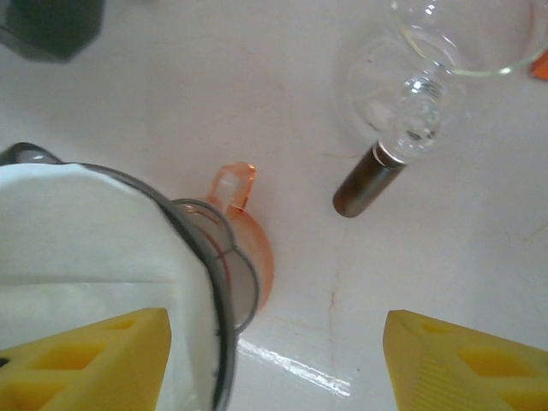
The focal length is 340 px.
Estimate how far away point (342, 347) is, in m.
0.25
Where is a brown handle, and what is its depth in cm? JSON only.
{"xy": [378, 169], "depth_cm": 17.5}
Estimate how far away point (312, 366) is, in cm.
25.2
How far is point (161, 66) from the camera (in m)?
0.27
